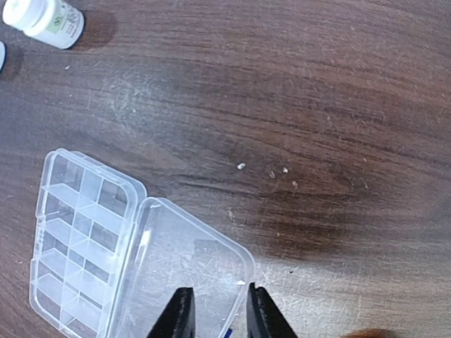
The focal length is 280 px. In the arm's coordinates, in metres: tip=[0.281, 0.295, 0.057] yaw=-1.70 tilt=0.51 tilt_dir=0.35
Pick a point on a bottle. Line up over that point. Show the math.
Bottle: at (35, 11)
Going straight down, the gripper lands at: (242, 257)
Error right in the picture ≈ -0.102 m
Error up in the picture ≈ 0.134 m
Picture right, in the arm's axes = (cos(yaw), sin(yaw)) = (cos(-1.70), sin(-1.70)) = (-0.129, -0.992)
Picture up, in the arm's axes = (-sin(yaw), cos(yaw)) = (0.992, -0.129)
Move = error right × picture right + error up × picture up = -0.102 × (-0.129, -0.992) + 0.134 × (0.992, -0.129) = (0.146, 0.084) m
Goal = tip + move = (0.281, 0.295) + (0.146, 0.084) = (0.427, 0.379) m
Length of the move = √(0.146² + 0.084²) = 0.168 m
Already lined up (within 0.02 m)? 0.168 ≥ 0.02, so no
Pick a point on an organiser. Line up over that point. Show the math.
Organiser: at (117, 248)
Going straight down, the gripper lands at: (242, 257)
Error right in the picture ≈ -0.073 m
Error up in the picture ≈ -0.001 m
Picture right, in the arm's axes = (cos(yaw), sin(yaw)) = (cos(-1.70), sin(-1.70)) = (-0.129, -0.992)
Picture up, in the arm's axes = (-sin(yaw), cos(yaw)) = (0.992, -0.129)
Move = error right × picture right + error up × picture up = -0.073 × (-0.129, -0.992) + (-0.001) × (0.992, -0.129) = (0.008, 0.073) m
Goal = tip + move = (0.281, 0.295) + (0.008, 0.073) = (0.289, 0.368) m
Length of the move = √(0.008² + 0.073²) = 0.073 m
Already lined up (within 0.02 m)? 0.073 ≥ 0.02, so no
